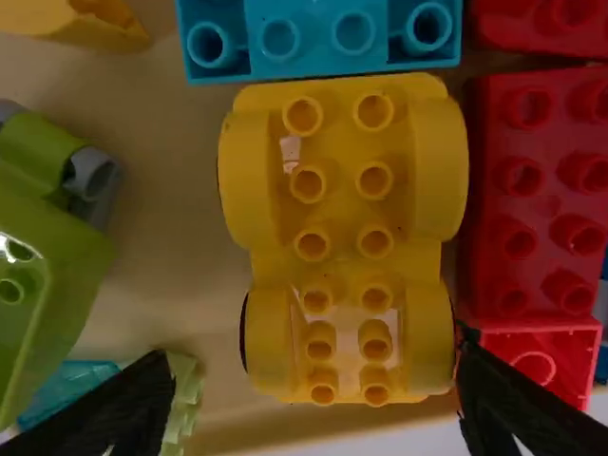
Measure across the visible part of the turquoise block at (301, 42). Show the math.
Physical size ~ 6.4 cm
Edge pixels: (180, 42), (461, 42)
Size in the image = 461 - 180 = 281 px
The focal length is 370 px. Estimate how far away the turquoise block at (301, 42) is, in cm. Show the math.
Depth = focal length * physical size / size in the image = 370 * 6.4 / 281 = 8.4 cm
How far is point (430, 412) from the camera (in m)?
0.128
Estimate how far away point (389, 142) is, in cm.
8.6
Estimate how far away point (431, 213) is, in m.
0.085
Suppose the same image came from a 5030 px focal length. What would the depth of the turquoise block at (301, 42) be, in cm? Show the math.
Depth = focal length * physical size / size in the image = 5030 * 6.4 / 281 = 114.6 cm
